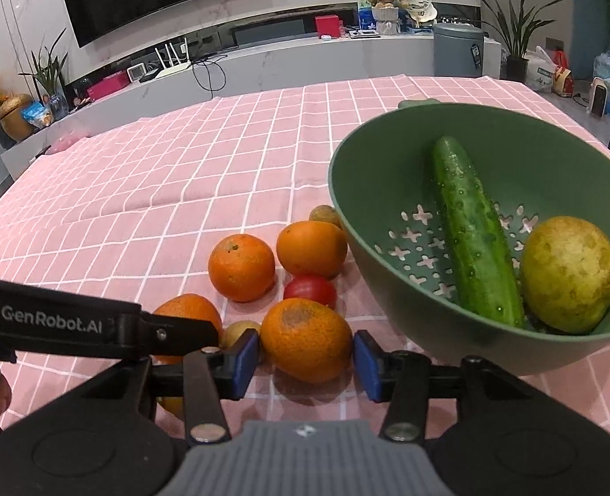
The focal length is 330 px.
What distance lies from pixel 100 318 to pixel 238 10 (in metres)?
1.980

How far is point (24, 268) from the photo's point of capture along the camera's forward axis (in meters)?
0.301

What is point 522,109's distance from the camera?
1.281ft

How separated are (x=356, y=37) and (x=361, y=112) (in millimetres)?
1367

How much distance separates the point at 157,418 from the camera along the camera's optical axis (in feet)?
0.529

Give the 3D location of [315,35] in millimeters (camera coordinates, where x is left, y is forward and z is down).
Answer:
(-58, 1590, -1205)

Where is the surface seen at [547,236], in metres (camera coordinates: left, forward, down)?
(-0.132, 0.144, -0.008)

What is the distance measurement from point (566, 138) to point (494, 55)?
1.751 meters

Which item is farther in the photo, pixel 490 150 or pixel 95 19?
pixel 95 19

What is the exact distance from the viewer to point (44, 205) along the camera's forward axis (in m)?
0.413

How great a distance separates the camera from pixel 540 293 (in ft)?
0.466

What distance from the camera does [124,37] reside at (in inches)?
60.01

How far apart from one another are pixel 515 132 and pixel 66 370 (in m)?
0.387

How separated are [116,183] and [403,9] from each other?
5.812 ft

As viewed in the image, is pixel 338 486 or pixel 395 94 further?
pixel 395 94

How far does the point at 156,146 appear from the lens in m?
0.460

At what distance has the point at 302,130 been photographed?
15.52 inches

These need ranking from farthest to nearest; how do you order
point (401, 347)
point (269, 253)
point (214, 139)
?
1. point (214, 139)
2. point (269, 253)
3. point (401, 347)

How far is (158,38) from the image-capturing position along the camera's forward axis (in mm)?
1566

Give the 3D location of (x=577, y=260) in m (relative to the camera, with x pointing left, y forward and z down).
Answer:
(-0.136, 0.123, 0.005)

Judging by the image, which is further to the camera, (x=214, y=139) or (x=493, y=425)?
(x=214, y=139)

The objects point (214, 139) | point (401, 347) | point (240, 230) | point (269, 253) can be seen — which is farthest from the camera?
point (214, 139)

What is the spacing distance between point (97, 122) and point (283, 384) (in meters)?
2.143
